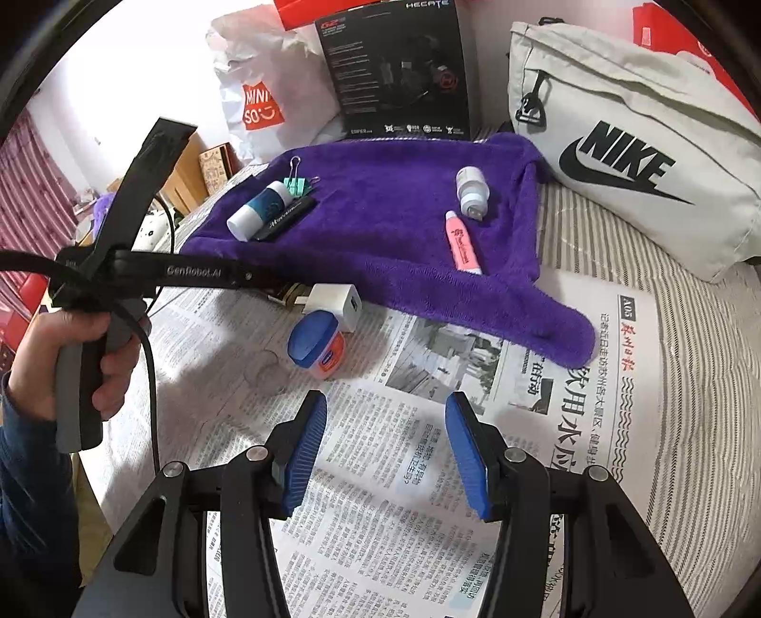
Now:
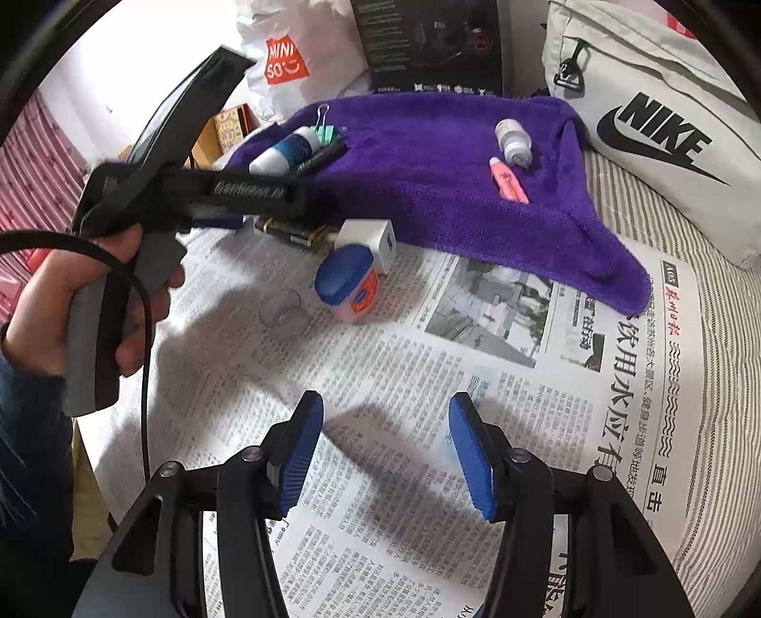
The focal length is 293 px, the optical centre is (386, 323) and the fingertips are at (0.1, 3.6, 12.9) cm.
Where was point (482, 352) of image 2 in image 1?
[436, 402]
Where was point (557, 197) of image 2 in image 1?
[508, 251]
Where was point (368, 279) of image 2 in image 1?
[334, 341]
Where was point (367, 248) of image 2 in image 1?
[331, 314]
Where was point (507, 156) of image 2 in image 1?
[463, 208]
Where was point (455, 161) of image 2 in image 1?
[415, 217]
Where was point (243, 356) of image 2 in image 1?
[232, 408]
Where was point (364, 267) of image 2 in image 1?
[329, 332]
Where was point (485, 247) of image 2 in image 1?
[435, 309]
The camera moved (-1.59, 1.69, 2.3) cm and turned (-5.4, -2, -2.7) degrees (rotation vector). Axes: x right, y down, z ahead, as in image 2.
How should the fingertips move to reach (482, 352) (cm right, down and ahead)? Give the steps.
Match in image 1: (436, 402)
Lens distortion: small
Without the rotation = (436, 402) rotated by (5.4, 2, 2.7) degrees = (442, 376)
Disparity in x = 442 − 482 = -40 px
Pixels from centre = 442 − 386 = 56 px
Depth = (focal length × move right − pixels from centre × move ahead) ÷ disparity = (293 × (-1.59) − 56 × 2.3) ÷ (-40) = (-465.87 − 128.8) ÷ (-40) = -594.67 ÷ (-40) = 14.9 cm
Right of the camera ≈ 5.1 cm
Down from the camera ≈ 1.5 cm
From the fingertips = (right, down, depth) − fingertips = (5.1, 1.5, 14.9) − (0.1, 3.6, 12.9) = (5.0, -2.1, 2.0) cm
Is that point where the fingertips would close? no
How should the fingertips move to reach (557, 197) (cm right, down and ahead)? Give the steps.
Match in image 1: (508, 251)
Lens distortion: too large to triangulate
Estimated depth ≈ 16.8 cm
Right of the camera ≈ 12.1 cm
Down from the camera ≈ -9.0 cm
From the fingertips = (right, down, depth) − fingertips = (12.1, -9.0, 16.8) − (0.1, 3.6, 12.9) = (12.0, -12.6, 3.9) cm
Is that point where the fingertips would close? no
